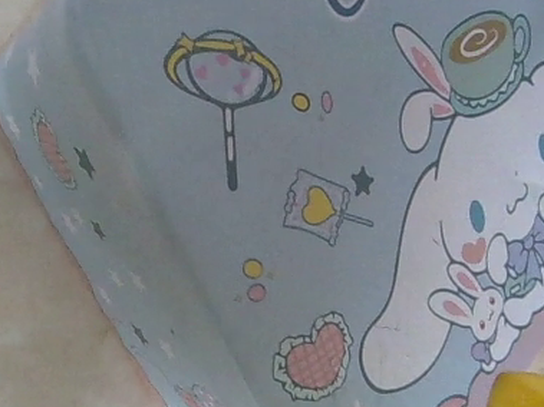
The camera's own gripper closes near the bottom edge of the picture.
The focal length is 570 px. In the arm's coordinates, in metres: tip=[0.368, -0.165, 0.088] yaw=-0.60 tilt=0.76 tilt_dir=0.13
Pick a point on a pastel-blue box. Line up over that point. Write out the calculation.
Pastel-blue box: at (338, 204)
Going straight down, the gripper lands at: (61, 321)
Gap right in the image ≈ 0.025 m
Gap up in the image ≈ 0.033 m
Image right, in the arm's axes = (cos(yaw), sin(yaw)) = (cos(-0.60), sin(-0.60)) = (0.825, -0.565)
Image up, in the arm's axes = (-sin(yaw), cos(yaw)) = (0.565, 0.825)
Move = gap right · image right + gap up · image up = 0.025 · (0.825, -0.565) + 0.033 · (0.565, 0.825) = (0.039, 0.013) m
Target = tip + move = (0.368, -0.165) + (0.039, 0.013) = (0.407, -0.152) m
Distance to move = √(0.039² + 0.013²) = 0.041 m
Lined up to begin with (within 0.02 m)? 0.041 ≥ 0.02, so no
